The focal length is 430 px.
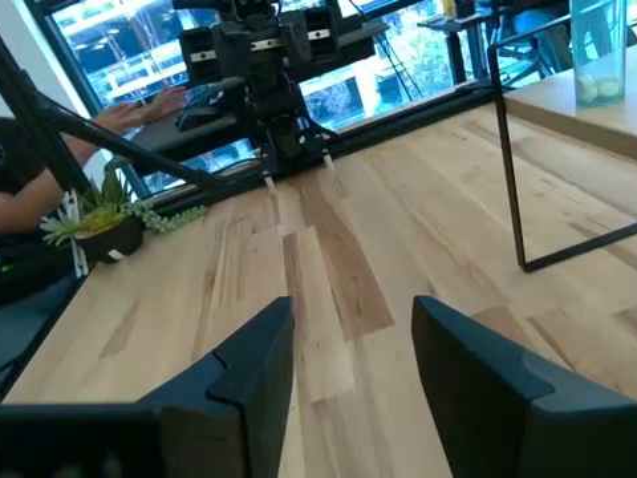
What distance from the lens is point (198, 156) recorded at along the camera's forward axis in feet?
3.61

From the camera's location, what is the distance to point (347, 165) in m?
0.71

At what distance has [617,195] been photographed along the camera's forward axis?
0.40m

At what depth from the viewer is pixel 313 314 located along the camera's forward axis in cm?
39.7

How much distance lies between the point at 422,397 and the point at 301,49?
16.32 inches

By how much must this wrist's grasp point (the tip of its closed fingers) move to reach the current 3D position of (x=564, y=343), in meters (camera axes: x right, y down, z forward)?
(0.153, 0.051, 0.175)

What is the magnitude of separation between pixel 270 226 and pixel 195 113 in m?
0.64

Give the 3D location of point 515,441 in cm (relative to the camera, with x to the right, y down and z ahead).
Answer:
(2.8, 2.9, 6.1)

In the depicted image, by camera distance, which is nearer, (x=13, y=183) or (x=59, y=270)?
(x=59, y=270)

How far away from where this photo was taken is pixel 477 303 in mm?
341

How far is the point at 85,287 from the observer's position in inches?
24.63

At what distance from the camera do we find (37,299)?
0.65 meters

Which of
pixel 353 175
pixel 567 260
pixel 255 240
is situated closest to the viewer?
pixel 567 260

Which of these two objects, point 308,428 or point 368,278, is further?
point 368,278

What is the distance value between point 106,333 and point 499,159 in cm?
51.9

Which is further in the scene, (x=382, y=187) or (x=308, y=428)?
(x=382, y=187)

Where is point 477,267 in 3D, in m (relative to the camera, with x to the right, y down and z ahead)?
(0.140, 0.025, 0.378)

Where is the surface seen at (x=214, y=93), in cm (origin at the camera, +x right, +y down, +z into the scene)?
(-28.1, -39.3, 116.2)

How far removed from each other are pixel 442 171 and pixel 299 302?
0.28m

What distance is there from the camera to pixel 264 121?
707 millimetres

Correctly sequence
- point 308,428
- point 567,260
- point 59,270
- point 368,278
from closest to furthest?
point 308,428 < point 567,260 < point 368,278 < point 59,270

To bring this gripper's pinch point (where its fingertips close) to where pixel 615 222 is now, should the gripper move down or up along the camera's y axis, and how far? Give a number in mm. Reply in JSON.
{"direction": "up", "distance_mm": 33}

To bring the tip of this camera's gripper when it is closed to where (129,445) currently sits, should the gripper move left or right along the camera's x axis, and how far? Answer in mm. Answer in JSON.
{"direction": "left", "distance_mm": 27}

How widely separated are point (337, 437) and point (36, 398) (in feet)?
1.07

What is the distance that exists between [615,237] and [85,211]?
701 millimetres

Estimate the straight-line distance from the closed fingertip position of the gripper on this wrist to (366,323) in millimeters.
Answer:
261

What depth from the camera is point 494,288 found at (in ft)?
1.14
